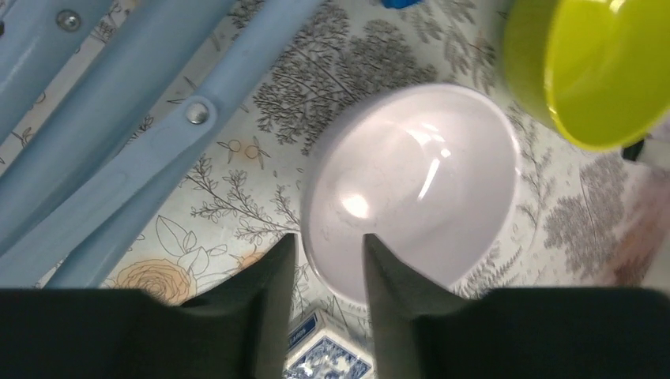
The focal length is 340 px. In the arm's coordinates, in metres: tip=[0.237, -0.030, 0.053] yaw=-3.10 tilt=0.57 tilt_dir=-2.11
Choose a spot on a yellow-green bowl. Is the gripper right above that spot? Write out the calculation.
Yellow-green bowl: pixel (601, 71)
Spot straight below the gripper: (304, 195)
Error right in the image ≈ 0.185 m
Error up in the image ≈ 0.063 m
Image right, in the arm's axes = (cos(yaw), sin(yaw)) = (cos(-3.10), sin(-3.10)) = (-0.999, -0.042)
Image up, in the arm's axes = (-sin(yaw), cos(yaw)) = (0.042, -0.999)
Move = error right * image right + error up * image up = 0.185 * (-0.999, -0.042) + 0.063 * (0.042, -0.999) = (-0.182, -0.071) m
New position = tip + move = (0.237, -0.030) + (-0.182, -0.071) = (0.055, -0.101) m
Length of the move = sqrt((-0.182)^2 + (-0.071)^2) = 0.195 m
Lined up (within 0.02 m)? 0.195 >= 0.02, so no
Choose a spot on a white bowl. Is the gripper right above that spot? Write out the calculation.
White bowl: pixel (410, 181)
Spot straight below the gripper: (304, 195)
Error right in the image ≈ 0.059 m
Error up in the image ≈ 0.006 m
Image right, in the arm's axes = (cos(yaw), sin(yaw)) = (cos(-3.10), sin(-3.10)) = (-0.999, -0.042)
Image up, in the arm's axes = (-sin(yaw), cos(yaw)) = (0.042, -0.999)
Move = error right * image right + error up * image up = 0.059 * (-0.999, -0.042) + 0.006 * (0.042, -0.999) = (-0.059, -0.008) m
New position = tip + move = (0.237, -0.030) + (-0.059, -0.008) = (0.178, -0.038) m
Length of the move = sqrt((-0.059)^2 + (-0.008)^2) = 0.060 m
Lined up (within 0.02 m)? 0.060 >= 0.02, so no
